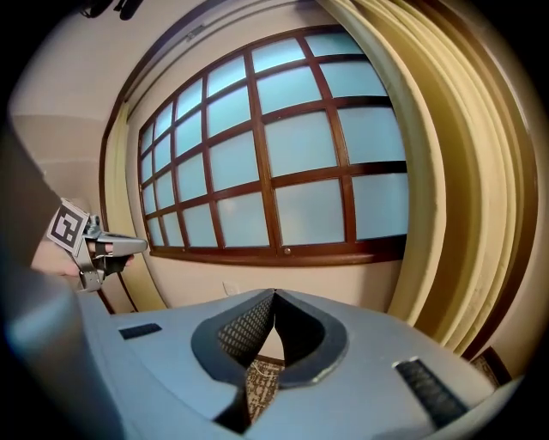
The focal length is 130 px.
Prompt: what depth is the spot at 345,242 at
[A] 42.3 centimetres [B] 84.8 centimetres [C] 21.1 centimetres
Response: A

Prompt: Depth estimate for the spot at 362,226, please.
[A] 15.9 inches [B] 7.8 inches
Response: A

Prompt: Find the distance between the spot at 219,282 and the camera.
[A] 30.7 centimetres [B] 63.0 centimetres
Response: B

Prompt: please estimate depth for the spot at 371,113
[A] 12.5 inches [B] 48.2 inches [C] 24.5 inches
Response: A

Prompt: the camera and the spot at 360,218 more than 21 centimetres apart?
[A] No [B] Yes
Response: B

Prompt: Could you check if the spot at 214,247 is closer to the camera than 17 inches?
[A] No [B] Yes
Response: A

